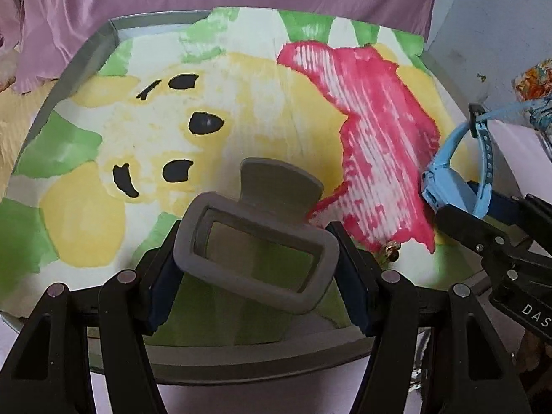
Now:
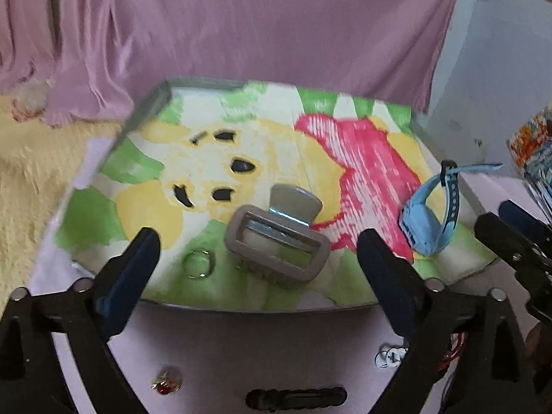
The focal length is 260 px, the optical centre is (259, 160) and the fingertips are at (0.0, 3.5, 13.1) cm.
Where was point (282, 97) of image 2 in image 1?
[259, 23]
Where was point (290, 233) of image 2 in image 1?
[273, 232]
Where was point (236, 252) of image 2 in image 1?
[191, 275]
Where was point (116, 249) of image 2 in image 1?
[50, 276]
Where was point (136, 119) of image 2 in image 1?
[68, 81]
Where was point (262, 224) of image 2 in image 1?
[231, 220]
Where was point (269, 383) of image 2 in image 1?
out of view
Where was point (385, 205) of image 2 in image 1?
[400, 166]
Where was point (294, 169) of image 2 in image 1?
[277, 120]
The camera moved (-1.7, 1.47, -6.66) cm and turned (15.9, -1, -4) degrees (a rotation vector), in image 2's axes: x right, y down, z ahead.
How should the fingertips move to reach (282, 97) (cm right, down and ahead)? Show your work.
In image 1: (259, 23)
Lens distortion: significant, but it mostly cancels in the depth
With the camera's turn undone = (259, 23) rotated by (-15.9, 1, 4) degrees = (270, 106)
Shift in x = 270 - 282 = -12 px
Pixels from centre = 270 - 259 = 11 px
Depth = (focal length · move right - pixels from centre · move ahead) / shift = (260 · (-1.7) - 11 · (-6.66)) / (-12) = (-442 - (-73.26)) / (-12) = -368.74 / (-12) = 30.7 cm
Right of the camera ≈ 2.8 cm
Down from the camera ≈ -7.7 cm
From the fingertips = (right, down, depth) - fingertips = (2.8, -7.7, 30.7) - (0.0, 3.5, 13.1) = (2.8, -11.2, 17.6) cm
Between the fingers? no
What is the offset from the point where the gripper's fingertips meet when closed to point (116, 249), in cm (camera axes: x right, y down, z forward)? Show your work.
In image 1: (50, 276)
Lens distortion: too large to triangulate
Depth ≈ 13.8 cm
Right of the camera ≈ -9.0 cm
Down from the camera ≈ 5.6 cm
From the fingertips = (right, down, depth) - fingertips = (-9.0, 5.6, 13.8) - (0.0, 3.5, 13.1) = (-9.0, 2.1, 0.7) cm
Between the fingers? no
